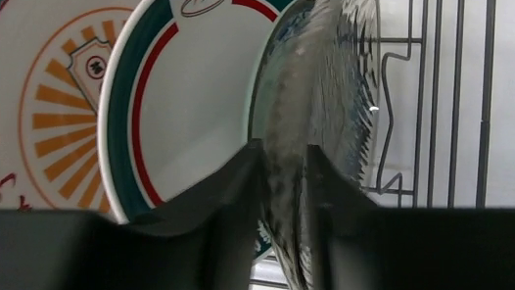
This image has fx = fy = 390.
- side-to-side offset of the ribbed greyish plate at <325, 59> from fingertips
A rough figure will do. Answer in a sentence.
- Taken left-right from the claw, the ribbed greyish plate at <325, 59> is located 2cm right.
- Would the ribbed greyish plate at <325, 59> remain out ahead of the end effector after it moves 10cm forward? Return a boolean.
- False
